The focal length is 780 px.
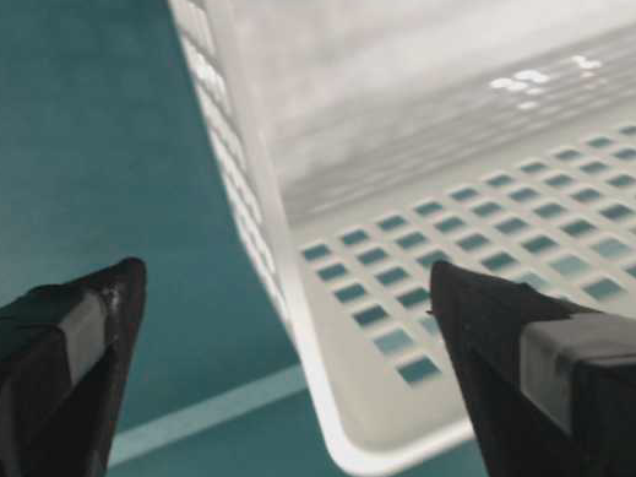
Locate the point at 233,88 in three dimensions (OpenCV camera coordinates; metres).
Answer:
(-0.017, -0.030, 0.158)

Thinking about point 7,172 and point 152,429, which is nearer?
point 7,172

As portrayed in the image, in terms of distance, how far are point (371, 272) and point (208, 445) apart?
11.3cm

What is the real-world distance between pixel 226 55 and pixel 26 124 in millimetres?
130

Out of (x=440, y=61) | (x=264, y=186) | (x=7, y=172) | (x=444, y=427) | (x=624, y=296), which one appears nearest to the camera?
(x=264, y=186)

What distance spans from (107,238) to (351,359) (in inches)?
4.16

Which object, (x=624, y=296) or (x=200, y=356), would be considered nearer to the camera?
(x=624, y=296)

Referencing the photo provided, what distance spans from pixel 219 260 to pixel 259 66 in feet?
0.24

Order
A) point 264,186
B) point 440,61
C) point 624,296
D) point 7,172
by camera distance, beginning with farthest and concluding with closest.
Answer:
point 440,61
point 7,172
point 624,296
point 264,186

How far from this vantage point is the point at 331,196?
0.31 meters

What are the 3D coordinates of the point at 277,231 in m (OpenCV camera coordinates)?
(-0.009, -0.002, 0.173)

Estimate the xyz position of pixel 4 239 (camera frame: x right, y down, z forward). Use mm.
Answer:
(-109, 0, 268)

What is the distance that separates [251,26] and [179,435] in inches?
6.50

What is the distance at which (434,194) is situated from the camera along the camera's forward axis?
0.31m

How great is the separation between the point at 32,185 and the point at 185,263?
0.06 metres

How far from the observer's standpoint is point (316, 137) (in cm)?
29.7

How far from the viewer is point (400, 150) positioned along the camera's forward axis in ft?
1.02

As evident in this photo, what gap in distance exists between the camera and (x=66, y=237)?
276 mm

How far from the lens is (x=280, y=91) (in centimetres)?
28.6

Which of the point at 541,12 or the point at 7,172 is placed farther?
the point at 541,12

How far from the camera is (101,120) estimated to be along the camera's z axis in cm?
26.7

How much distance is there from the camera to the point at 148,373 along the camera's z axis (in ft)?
1.00

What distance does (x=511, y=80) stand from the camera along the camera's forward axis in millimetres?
319
